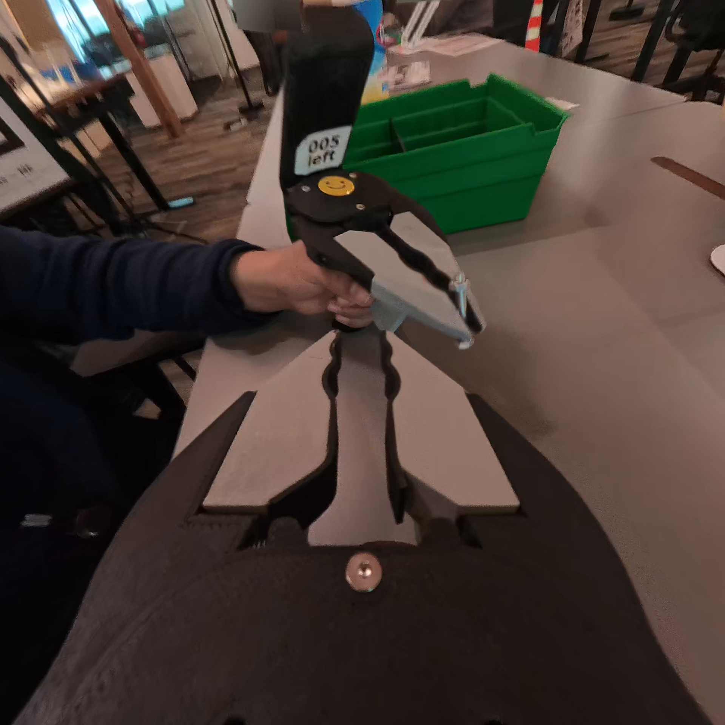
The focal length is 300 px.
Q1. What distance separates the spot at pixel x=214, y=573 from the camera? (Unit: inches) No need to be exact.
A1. Roughly 2 in.

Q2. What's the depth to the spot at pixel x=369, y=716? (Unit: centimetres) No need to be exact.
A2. It's 4 cm away.

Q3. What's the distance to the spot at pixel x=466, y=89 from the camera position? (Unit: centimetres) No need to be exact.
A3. Estimated at 42 cm.

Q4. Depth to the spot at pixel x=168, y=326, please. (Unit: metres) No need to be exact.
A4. Close to 0.34 m.

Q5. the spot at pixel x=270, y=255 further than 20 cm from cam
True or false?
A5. true

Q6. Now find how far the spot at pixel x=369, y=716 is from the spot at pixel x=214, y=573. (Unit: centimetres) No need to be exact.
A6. My estimate is 3 cm.

